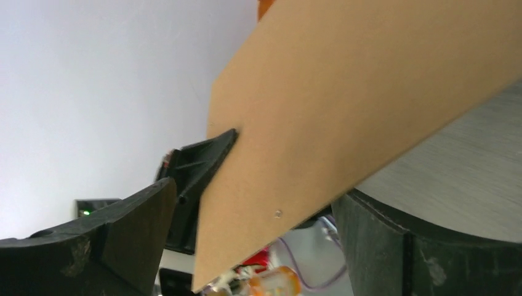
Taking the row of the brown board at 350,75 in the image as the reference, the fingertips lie below it.
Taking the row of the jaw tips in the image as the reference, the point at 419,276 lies below it.
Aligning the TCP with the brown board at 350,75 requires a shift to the right.
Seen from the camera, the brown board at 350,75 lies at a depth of 151 mm.
